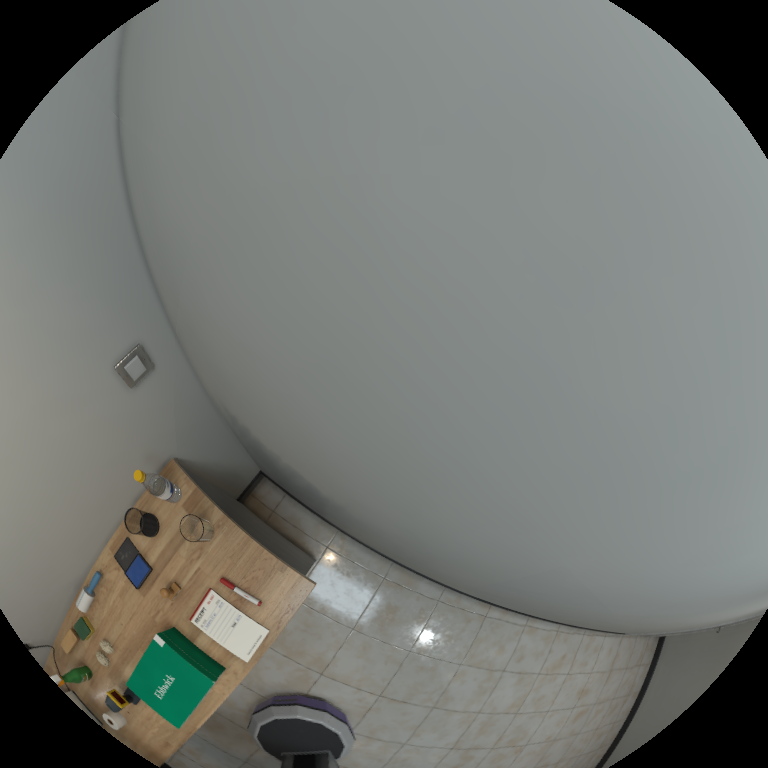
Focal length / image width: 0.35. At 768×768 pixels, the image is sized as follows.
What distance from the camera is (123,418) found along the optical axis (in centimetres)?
45.4

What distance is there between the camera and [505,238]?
100mm

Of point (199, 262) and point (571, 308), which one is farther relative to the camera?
point (199, 262)

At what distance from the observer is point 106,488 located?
1.415ft

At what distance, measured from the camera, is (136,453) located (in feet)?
1.741

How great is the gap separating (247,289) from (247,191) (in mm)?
104

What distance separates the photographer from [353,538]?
54.14 inches

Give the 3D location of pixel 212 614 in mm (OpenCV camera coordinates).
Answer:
(-488, 656, 446)

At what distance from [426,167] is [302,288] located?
0.130m

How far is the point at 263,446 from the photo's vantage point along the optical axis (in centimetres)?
76.7

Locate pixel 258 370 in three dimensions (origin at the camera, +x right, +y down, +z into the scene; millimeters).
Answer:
(-178, -19, 352)

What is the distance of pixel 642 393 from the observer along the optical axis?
0.332 ft

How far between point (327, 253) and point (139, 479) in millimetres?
724

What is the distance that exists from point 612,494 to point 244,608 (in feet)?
2.849

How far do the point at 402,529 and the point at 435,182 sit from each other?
65.4 cm

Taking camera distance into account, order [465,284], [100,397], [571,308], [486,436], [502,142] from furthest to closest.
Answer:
[100,397] > [486,436] > [465,284] > [571,308] > [502,142]

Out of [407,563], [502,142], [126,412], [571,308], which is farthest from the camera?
[407,563]

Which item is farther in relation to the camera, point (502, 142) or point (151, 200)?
point (151, 200)

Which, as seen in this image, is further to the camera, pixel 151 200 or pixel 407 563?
pixel 407 563

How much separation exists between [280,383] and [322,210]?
0.249 m

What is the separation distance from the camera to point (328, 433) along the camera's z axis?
0.366 meters

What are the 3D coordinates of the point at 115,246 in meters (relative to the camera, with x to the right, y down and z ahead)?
(-0.496, -0.254, 0.266)

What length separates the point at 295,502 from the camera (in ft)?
4.949
